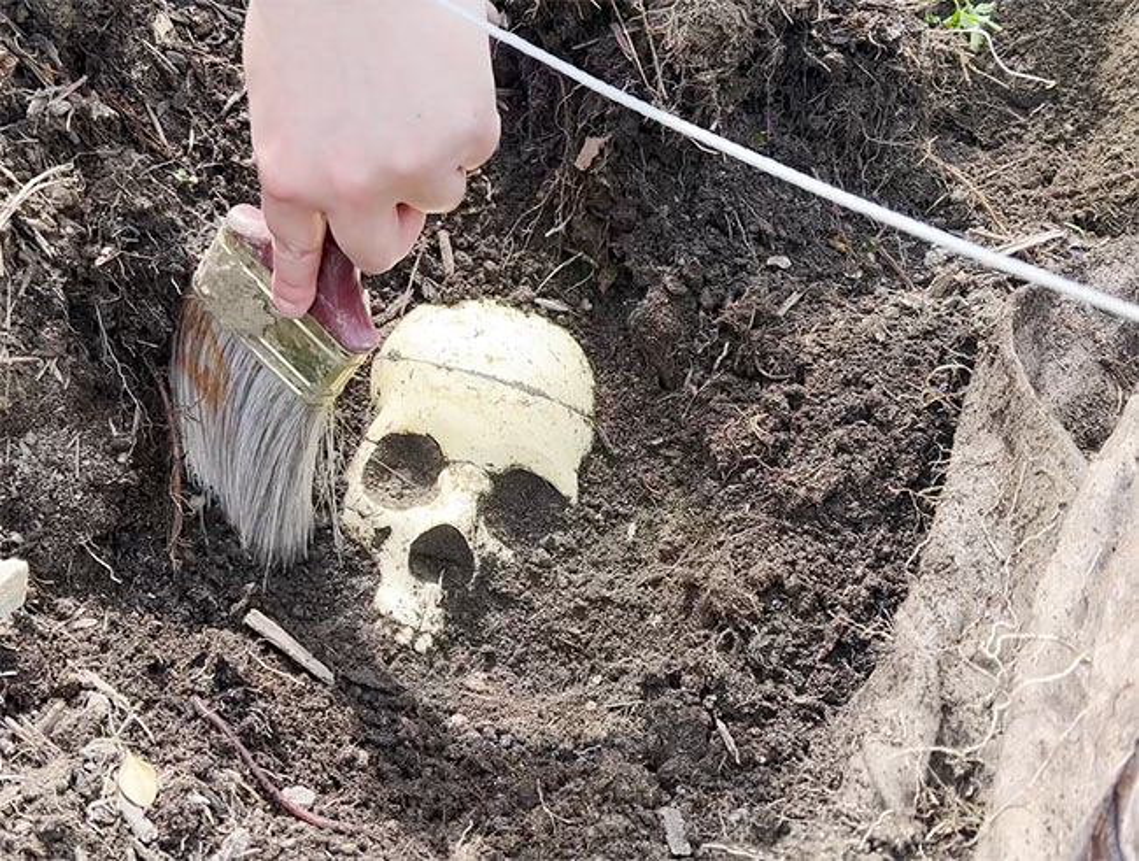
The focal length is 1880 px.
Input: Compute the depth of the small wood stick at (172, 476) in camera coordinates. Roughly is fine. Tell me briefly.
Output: Close to 68cm.
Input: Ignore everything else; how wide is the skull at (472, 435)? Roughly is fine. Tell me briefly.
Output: Somewhere near 8cm.
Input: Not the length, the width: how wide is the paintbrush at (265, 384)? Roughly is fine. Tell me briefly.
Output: Maybe 6cm.
